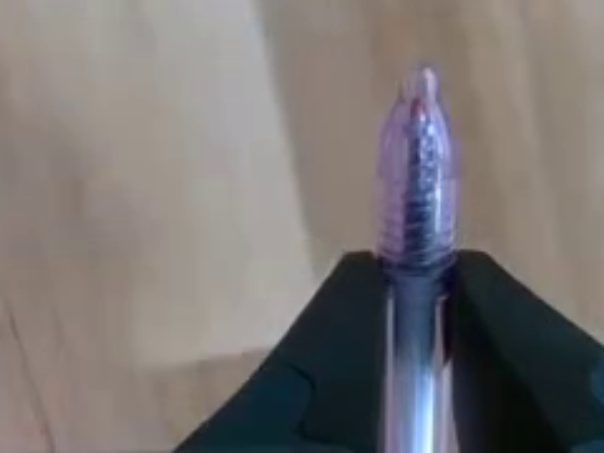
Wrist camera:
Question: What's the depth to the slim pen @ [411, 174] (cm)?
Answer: 9.6 centimeters

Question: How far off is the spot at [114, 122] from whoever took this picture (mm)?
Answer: 140 millimeters

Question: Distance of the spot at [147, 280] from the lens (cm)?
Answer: 14.5 centimeters

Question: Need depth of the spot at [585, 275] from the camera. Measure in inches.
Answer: 5.7 inches

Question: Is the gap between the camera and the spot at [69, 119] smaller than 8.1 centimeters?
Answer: no

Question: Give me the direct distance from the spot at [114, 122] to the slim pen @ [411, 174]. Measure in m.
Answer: 0.064 meters

